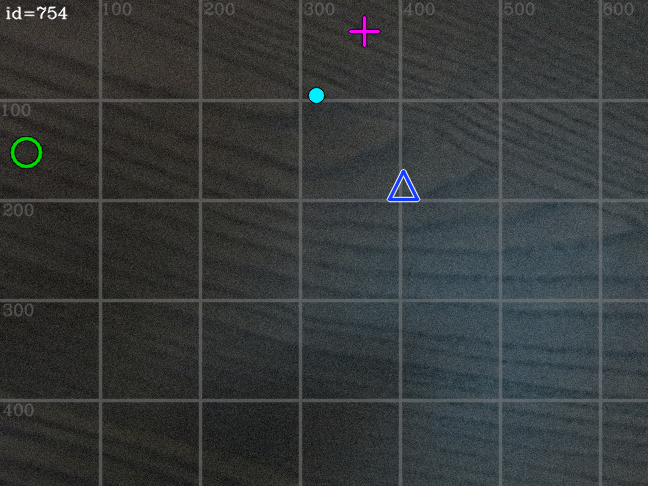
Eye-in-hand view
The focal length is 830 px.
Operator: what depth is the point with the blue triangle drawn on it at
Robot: 29.3 centimeters
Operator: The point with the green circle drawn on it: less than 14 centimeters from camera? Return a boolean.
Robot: False
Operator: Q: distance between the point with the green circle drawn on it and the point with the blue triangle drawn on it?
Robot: 11.8 centimeters
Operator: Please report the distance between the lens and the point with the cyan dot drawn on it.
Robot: 29.5 centimeters
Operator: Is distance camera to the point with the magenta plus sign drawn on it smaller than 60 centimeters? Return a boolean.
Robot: True
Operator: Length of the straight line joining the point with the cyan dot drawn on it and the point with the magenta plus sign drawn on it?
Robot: 2.8 centimeters
